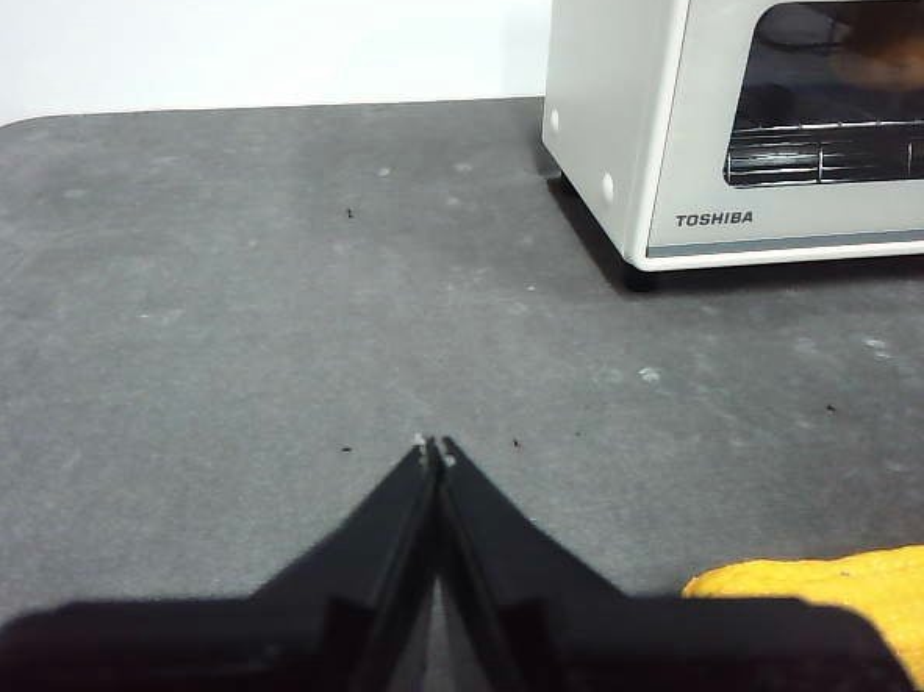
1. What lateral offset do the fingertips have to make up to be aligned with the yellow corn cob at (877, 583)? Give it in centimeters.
Right 12.7 centimeters
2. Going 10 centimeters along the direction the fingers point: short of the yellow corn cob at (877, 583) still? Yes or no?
No
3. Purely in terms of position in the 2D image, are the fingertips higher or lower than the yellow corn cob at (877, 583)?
Higher
